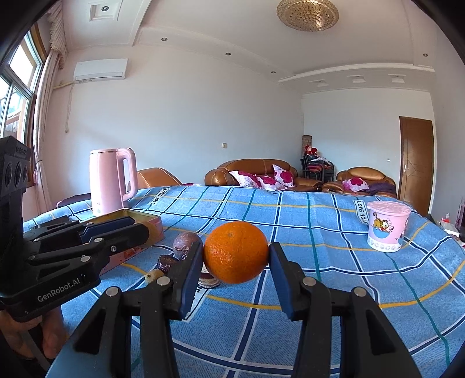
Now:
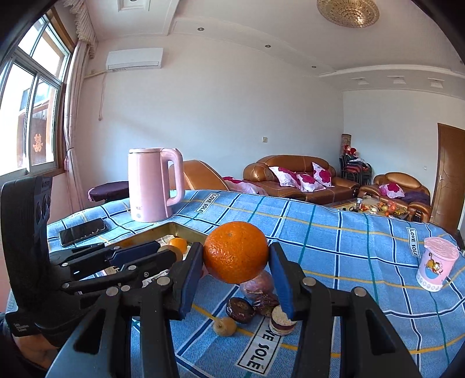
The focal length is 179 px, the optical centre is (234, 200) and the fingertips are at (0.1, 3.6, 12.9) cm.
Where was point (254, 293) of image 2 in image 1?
[181, 250]
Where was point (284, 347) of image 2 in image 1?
[210, 298]
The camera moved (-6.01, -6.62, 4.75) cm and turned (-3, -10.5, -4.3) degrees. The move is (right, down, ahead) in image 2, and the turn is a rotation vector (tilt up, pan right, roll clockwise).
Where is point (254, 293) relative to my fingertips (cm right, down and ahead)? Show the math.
In image 1: (181, 250)
Lens distortion: too large to triangulate
Depth ~ 21.0 cm
Right of the camera ~ 2.5 cm
Down from the camera ~ 12.2 cm
From the fingertips = (right, down, depth) - fingertips = (2.5, 12.2, 21.0) - (0.1, 3.6, 12.9) = (2.4, 8.6, 8.1) cm
Between the fingers? no
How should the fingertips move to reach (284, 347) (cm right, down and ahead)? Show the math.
In image 1: (210, 298)
Lens distortion: too large to triangulate
Depth ~ 14.8 cm
Right of the camera ~ 5.8 cm
Down from the camera ~ 17.0 cm
From the fingertips = (right, down, depth) - fingertips = (5.8, 17.0, 14.8) - (0.1, 3.6, 12.9) = (5.7, 13.4, 1.9) cm
Between the fingers? no
